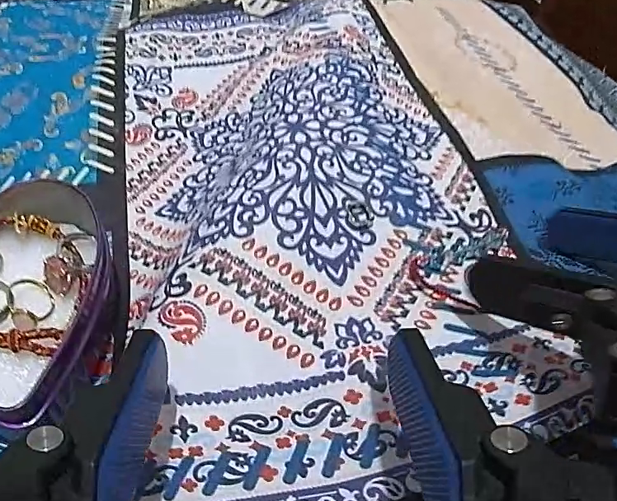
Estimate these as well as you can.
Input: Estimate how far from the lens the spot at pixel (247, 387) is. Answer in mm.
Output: 144
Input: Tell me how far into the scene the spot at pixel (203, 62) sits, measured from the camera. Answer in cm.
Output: 29.2
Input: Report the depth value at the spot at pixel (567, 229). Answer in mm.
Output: 185
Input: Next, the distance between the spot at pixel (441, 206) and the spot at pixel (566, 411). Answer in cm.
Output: 10.1
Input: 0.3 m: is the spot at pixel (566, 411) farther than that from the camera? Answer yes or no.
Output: No
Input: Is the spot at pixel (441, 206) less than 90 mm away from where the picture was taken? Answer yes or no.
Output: No
